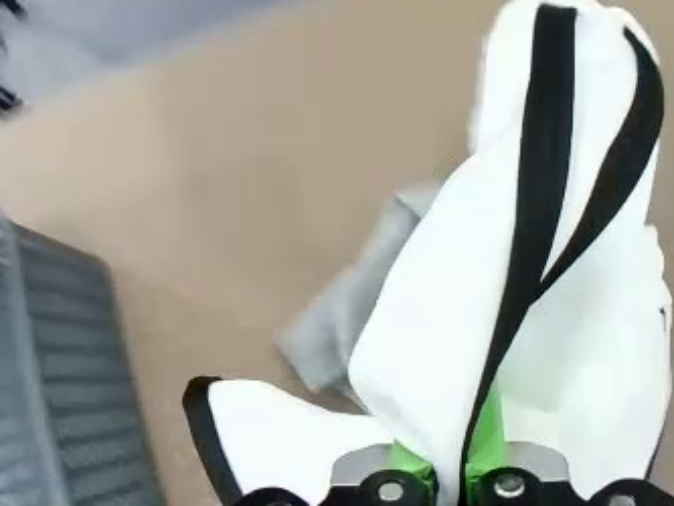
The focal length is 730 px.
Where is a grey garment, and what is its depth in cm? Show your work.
Position in the image: (318, 343)
Endpoints: (303, 379), (389, 198)
Span in pixels = sqrt((389 - 303)^2 + (379 - 198)^2) = 200 px
Real span ≈ 12.4 cm
Distance = focal length * real span / span in pixels = 730 * 12.4 / 200 = 45.3 cm
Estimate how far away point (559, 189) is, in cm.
12.6
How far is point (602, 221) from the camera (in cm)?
13.0
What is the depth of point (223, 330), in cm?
45.1
